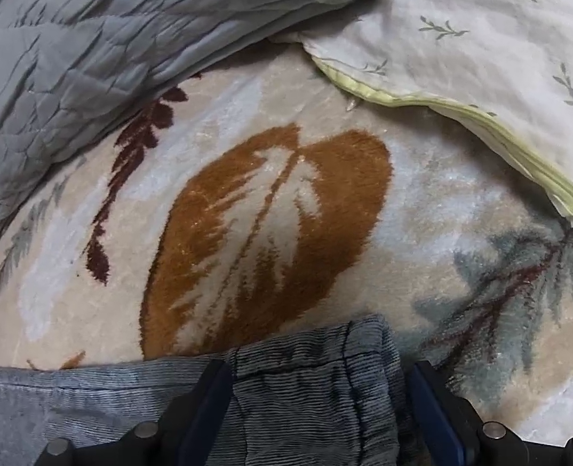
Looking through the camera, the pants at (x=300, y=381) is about 0.115 meters away.
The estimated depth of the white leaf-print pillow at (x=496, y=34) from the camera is 0.105 meters.
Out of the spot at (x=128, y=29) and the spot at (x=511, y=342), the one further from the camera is the spot at (x=128, y=29).
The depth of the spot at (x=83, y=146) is 0.242 meters.
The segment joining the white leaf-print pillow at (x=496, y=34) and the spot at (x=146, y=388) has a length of 0.239 meters.
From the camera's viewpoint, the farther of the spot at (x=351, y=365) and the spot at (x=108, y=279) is the spot at (x=108, y=279).
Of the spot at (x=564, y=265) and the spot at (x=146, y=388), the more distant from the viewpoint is the spot at (x=146, y=388).
